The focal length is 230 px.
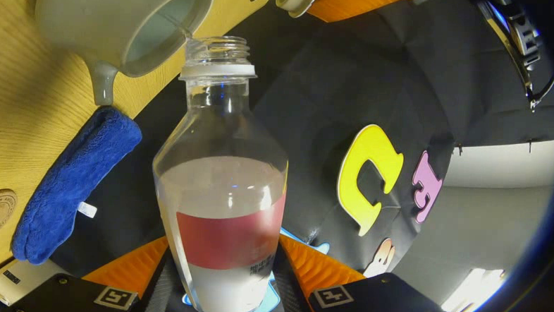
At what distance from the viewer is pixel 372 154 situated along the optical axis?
0.62 meters

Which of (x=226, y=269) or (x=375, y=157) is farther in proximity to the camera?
(x=375, y=157)

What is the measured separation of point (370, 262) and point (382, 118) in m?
0.58

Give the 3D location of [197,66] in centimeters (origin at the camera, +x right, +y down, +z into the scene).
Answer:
(-3.0, -4.1, 7.8)

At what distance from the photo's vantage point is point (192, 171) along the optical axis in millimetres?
79

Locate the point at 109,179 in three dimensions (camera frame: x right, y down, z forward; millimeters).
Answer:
(-320, 61, 343)

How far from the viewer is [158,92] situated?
0.39m

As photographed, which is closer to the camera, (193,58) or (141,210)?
(193,58)

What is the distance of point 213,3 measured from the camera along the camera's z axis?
0.828ft

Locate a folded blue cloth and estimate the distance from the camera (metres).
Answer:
[77,183], 0.241 metres

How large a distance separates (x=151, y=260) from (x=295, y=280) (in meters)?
0.08

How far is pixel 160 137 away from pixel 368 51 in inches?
25.52

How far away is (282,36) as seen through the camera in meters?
0.51

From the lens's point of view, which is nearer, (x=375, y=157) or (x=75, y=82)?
(x=75, y=82)

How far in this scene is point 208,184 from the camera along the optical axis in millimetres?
77

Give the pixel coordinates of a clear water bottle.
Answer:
(221,190)

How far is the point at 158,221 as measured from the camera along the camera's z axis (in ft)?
1.27

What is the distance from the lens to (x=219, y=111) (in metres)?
0.09

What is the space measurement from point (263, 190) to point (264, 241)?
0.106ft
